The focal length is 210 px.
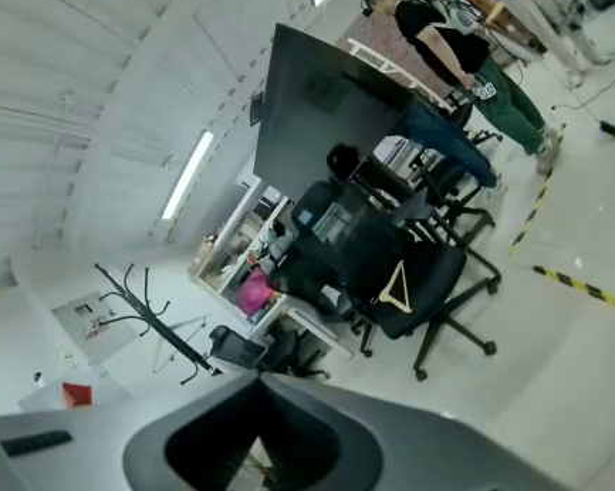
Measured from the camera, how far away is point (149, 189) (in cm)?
224.7

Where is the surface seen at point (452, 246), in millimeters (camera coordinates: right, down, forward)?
(672, -4, 944)

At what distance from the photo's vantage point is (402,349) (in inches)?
54.32

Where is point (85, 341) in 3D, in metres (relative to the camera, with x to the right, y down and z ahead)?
(-1.528, 0.679, 0.910)

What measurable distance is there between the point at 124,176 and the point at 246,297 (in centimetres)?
204.4

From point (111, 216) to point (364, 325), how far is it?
3044 mm

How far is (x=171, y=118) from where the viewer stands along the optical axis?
73.54 inches

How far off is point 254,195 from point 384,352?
236.1cm

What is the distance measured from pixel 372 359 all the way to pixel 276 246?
1.16 meters

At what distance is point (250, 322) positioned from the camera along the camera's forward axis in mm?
2613

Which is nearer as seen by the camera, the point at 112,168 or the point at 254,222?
the point at 112,168

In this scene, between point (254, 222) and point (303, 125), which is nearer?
point (303, 125)

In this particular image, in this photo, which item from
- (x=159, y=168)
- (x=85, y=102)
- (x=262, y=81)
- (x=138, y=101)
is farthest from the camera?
(x=262, y=81)

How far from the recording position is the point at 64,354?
570mm

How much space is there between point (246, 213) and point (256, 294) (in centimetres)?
120.0

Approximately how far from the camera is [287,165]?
1552 millimetres

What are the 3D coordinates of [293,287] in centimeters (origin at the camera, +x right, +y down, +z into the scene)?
(-9.9, 30.9, 156.5)

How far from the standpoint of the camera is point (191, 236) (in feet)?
10.90

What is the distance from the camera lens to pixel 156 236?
9.438 feet

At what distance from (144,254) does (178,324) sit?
2307mm

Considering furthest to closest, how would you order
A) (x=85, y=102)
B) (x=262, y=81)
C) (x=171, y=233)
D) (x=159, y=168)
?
1. (x=171, y=233)
2. (x=262, y=81)
3. (x=159, y=168)
4. (x=85, y=102)

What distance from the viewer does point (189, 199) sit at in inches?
126.59

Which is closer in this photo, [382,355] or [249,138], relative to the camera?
[382,355]
